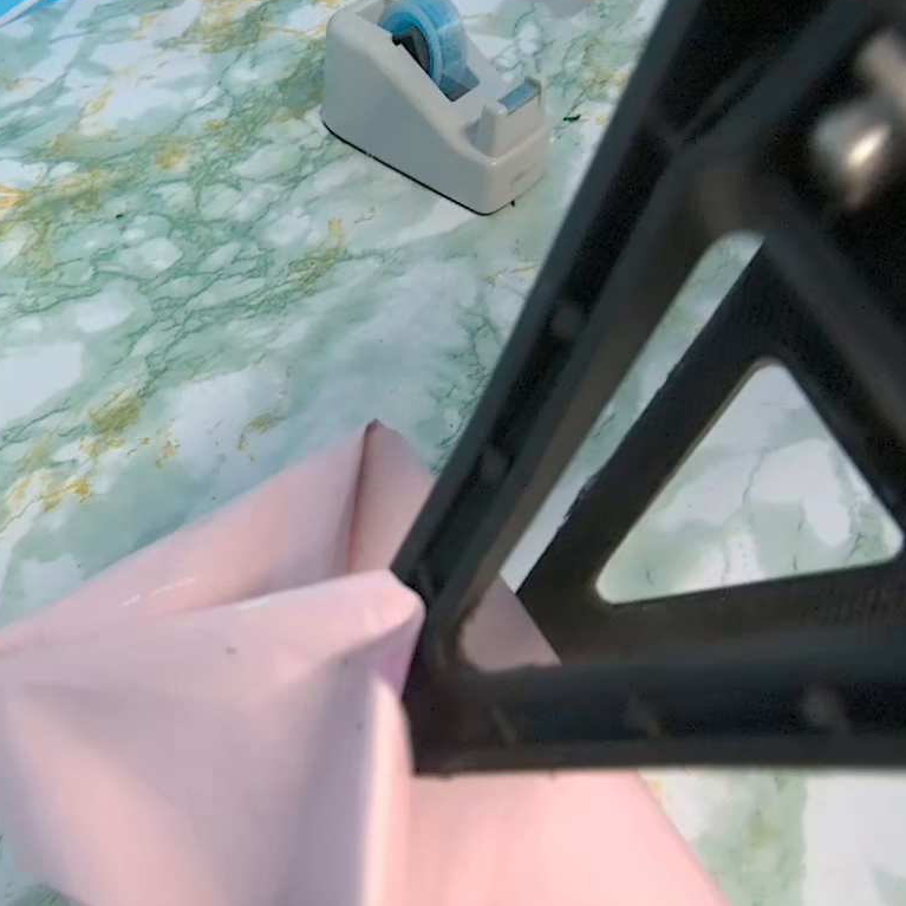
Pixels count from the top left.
Input: How long does the small white-grey tape dispenser at <418, 98> measure from end to end? (in centimetres)
Output: 11.8 centimetres or so.
Input: I'd like the distance from the camera to the small white-grey tape dispenser at <418, 98>. (in centimetres)
Output: Approximately 36.9 centimetres.
